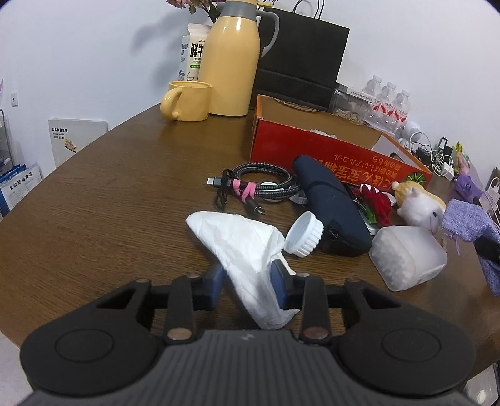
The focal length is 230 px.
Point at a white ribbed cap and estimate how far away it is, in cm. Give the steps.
Position in the image: (304, 234)
Endpoints: (292, 254), (315, 217)
Size in the image = √((315 − 292)² + (254 − 217)²) = 44 px
Real size ≈ 3.6 cm
Distance = focal length × real size ÷ size in the image = 230 × 3.6 ÷ 44 = 18.8 cm
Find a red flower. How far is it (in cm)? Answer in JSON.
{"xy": [378, 203], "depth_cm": 23.5}
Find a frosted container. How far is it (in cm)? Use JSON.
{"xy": [406, 256], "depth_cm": 17.8}
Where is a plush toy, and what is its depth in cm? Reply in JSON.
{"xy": [418, 203], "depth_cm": 23.3}
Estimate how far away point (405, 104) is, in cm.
63.6
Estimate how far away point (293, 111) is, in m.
0.493
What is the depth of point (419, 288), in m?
0.198
